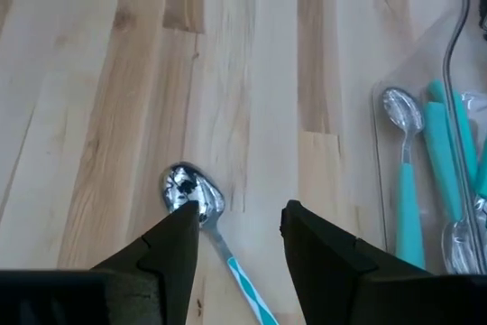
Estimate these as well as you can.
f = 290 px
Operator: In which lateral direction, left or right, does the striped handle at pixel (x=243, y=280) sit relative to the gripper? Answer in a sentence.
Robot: Horizontally, the striped handle at pixel (x=243, y=280) is offset from the gripper to the right.
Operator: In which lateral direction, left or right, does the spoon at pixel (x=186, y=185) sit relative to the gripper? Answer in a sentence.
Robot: Horizontally, the spoon at pixel (x=186, y=185) is offset from the gripper to the left.
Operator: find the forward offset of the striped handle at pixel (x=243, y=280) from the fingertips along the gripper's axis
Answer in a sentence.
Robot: Looking down the gripper's axis, the fingertips are behind the striped handle at pixel (x=243, y=280) by 6.9 centimeters.
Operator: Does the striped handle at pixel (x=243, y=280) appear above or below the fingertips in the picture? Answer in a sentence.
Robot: The striped handle at pixel (x=243, y=280) appears below the fingertips in the picture.
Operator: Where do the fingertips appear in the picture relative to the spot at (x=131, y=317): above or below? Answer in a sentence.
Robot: In the picture, the fingertips are above the spot at (x=131, y=317).
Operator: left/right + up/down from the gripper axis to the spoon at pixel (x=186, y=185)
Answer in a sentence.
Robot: To line the gripper up with the spoon at pixel (x=186, y=185) in its own frame, it should move 3.1 centimeters left and 3.6 centimeters down.
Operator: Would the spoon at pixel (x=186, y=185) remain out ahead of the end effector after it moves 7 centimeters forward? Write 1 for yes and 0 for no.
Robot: 1
